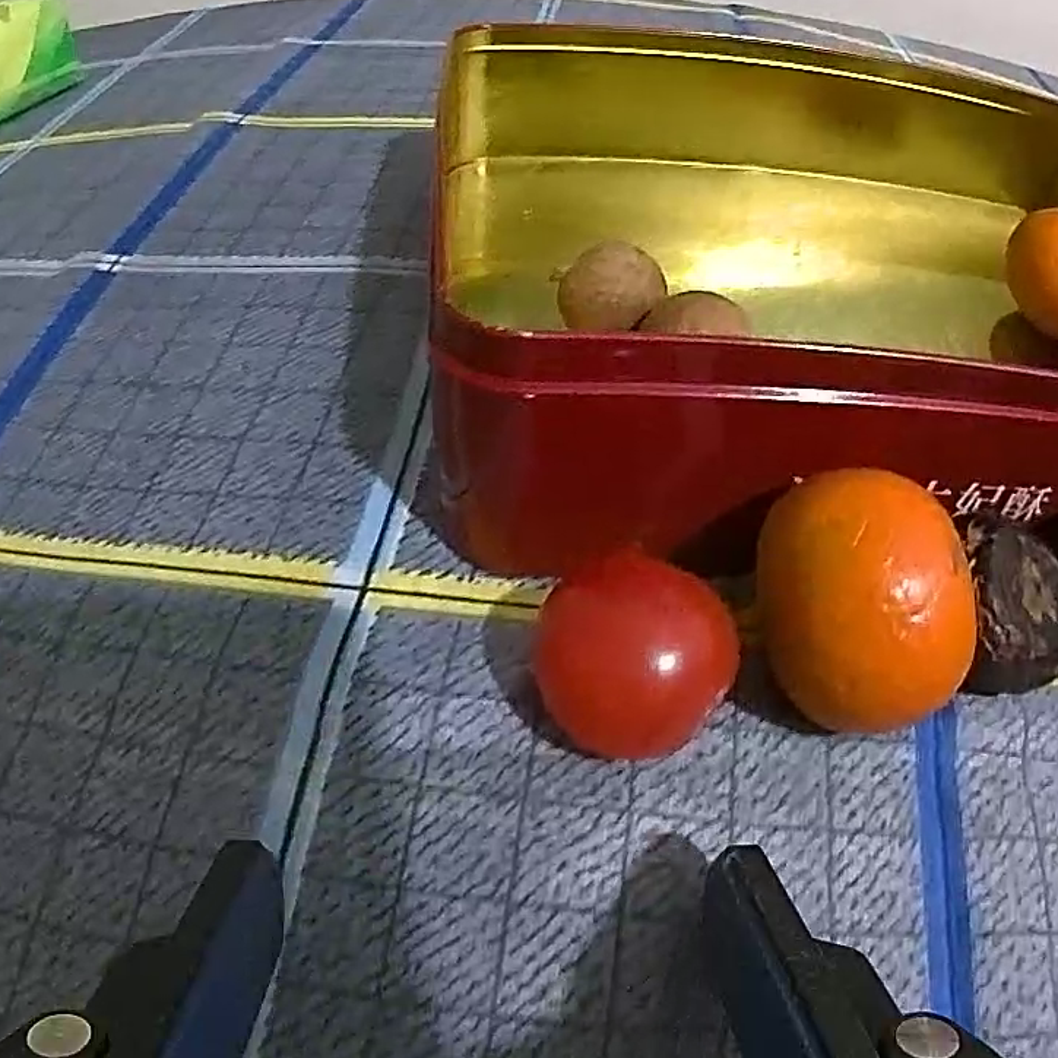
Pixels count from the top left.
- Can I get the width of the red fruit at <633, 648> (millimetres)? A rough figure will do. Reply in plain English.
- roughly 29 millimetres
